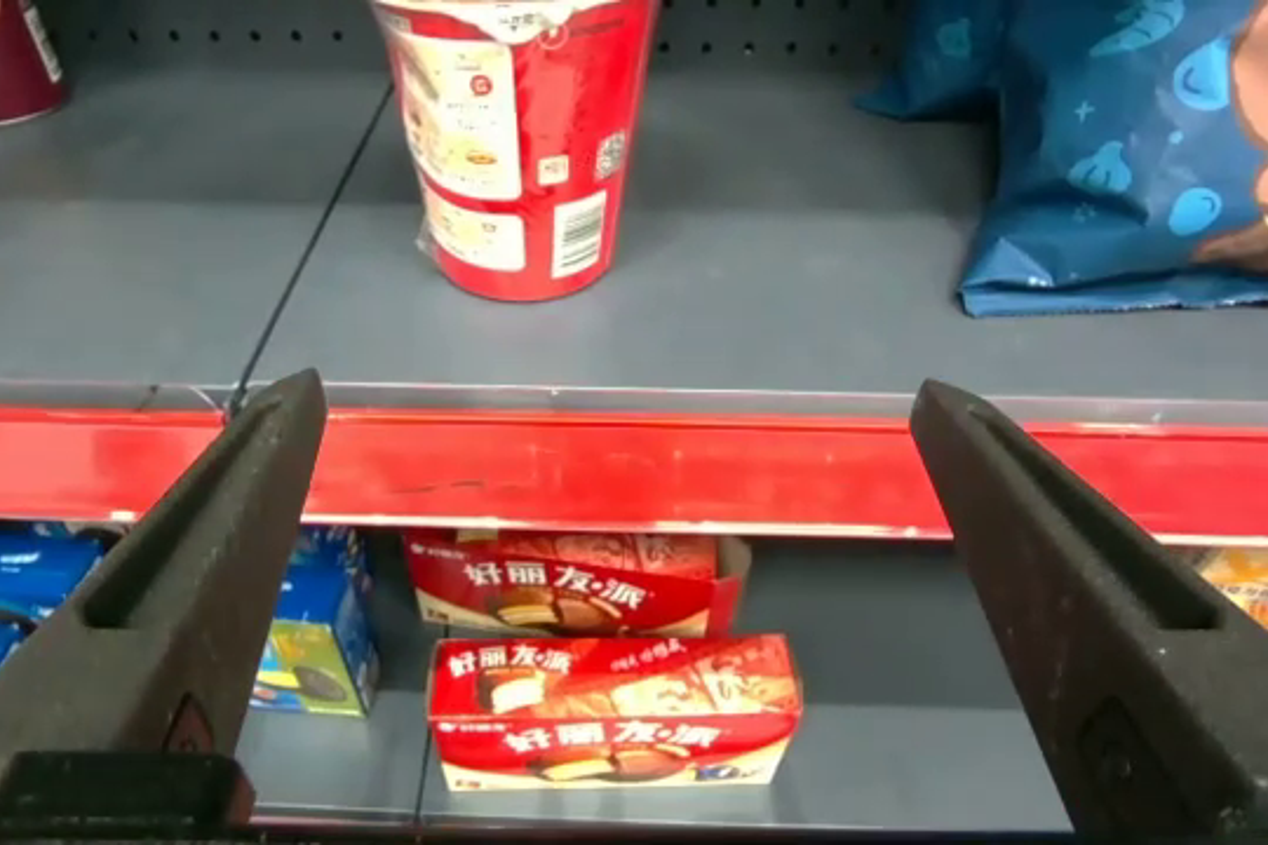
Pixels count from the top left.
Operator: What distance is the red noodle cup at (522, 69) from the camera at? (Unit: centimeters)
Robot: The red noodle cup at (522, 69) sits about 21.7 cm away.
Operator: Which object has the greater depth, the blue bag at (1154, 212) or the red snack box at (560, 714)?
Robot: Farther: the red snack box
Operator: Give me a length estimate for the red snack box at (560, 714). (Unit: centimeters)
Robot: It's 23.0 cm long.
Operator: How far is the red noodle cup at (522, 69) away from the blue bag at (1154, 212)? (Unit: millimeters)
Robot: Looks like 206 mm.
